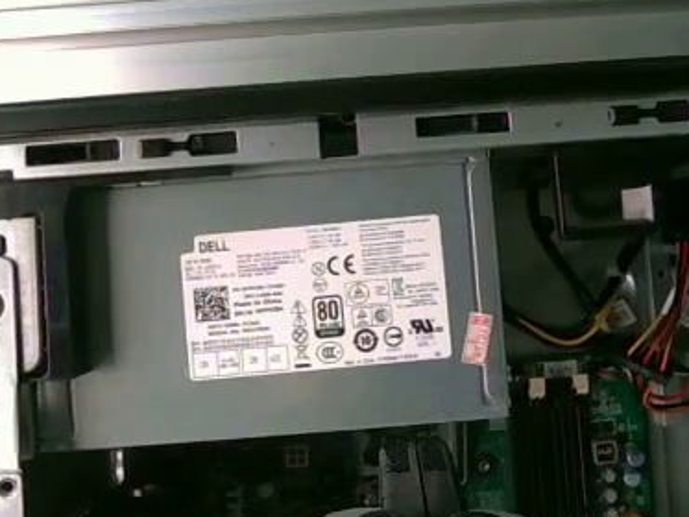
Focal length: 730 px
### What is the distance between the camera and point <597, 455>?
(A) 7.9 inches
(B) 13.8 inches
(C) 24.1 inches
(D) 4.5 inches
B

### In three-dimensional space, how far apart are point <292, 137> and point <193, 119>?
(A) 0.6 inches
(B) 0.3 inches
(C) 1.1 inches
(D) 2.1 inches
C

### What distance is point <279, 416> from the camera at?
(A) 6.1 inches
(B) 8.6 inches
B

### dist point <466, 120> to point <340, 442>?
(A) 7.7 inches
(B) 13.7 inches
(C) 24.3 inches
A

